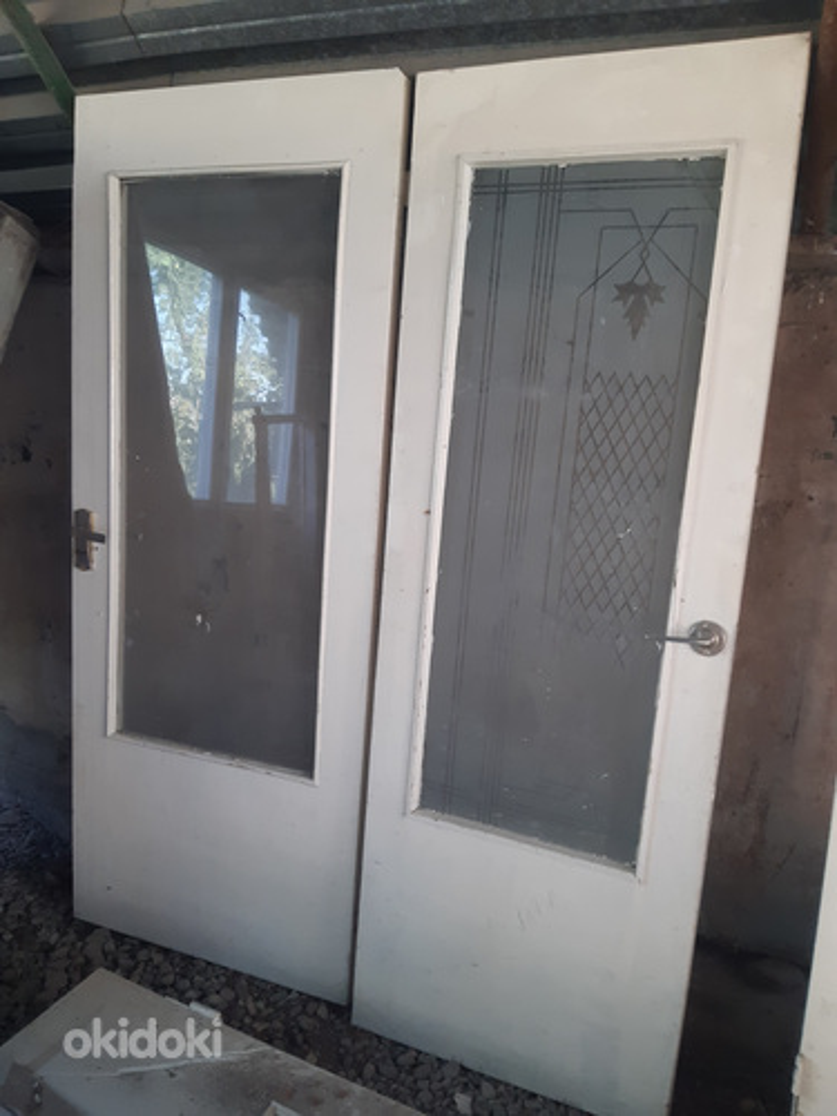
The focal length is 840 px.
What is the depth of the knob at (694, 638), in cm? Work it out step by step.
Opposite edges: (646, 634), (724, 648)
True size: about 14.0 cm
Apparent size = sqrt((724 - 646)^2 + (648 - 634)^2) = 79 px
Distance = focal length * true size / apparent size = 840 * 14.0 / 79 = 148.9 cm
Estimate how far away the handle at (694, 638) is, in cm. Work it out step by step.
Opposite edges: (646, 634), (724, 648)
True size: about 14.0 cm
Apparent size = sqrt((724 - 646)^2 + (648 - 634)^2) = 79 px
Distance = focal length * true size / apparent size = 840 * 14.0 / 79 = 148.9 cm
